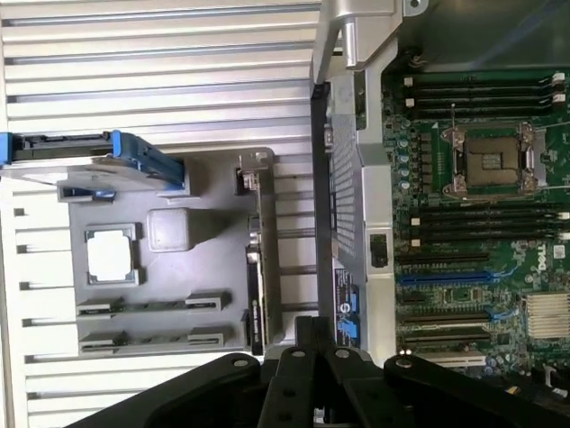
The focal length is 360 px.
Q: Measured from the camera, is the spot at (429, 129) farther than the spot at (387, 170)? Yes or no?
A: yes
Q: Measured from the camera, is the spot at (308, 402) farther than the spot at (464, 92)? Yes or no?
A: no
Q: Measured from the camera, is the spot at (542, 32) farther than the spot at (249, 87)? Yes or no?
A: no
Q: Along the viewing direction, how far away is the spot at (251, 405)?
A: approx. 3.8 inches
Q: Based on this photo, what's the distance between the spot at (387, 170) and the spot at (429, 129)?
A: approx. 7.2 inches
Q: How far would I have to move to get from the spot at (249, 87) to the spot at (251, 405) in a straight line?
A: approx. 13.3 inches
